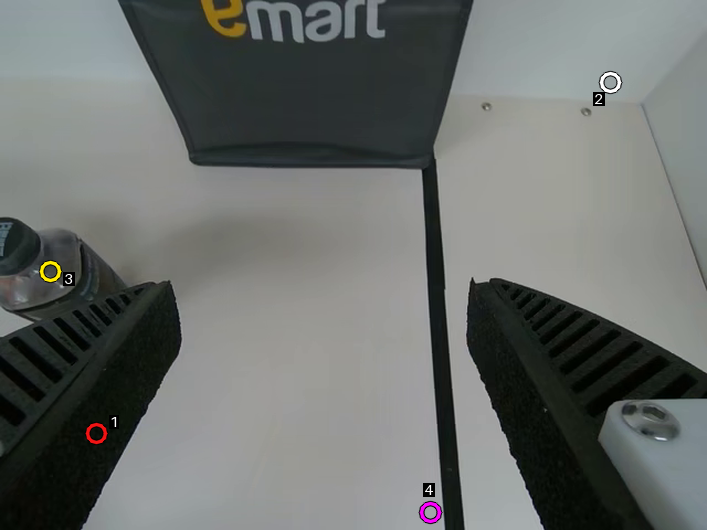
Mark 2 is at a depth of fifty-eight centimetres.
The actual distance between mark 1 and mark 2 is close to sixty-nine centimetres.
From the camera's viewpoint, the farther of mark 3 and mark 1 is mark 3.
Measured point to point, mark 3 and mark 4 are thirty-seven centimetres apart.
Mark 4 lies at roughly thirty-eight centimetres from the camera.
